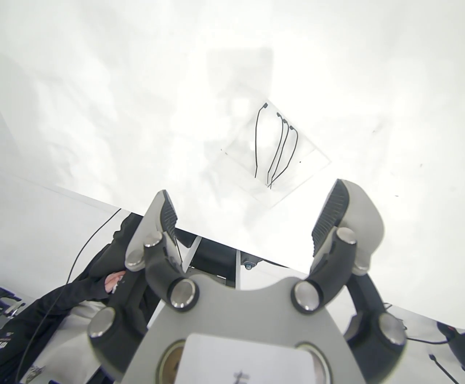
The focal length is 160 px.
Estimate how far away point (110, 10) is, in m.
0.153
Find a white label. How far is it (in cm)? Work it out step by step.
Position in the image: (210, 359)
Edges: (181, 358), (312, 358)
Size in the image = 312 - 181 = 131 px
Actual size ~ 3.5 cm
Depth = focal length * actual size / size in the image = 160 * 3.5 / 131 = 4.3 cm
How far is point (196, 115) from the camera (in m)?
0.195
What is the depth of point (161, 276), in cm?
6.7
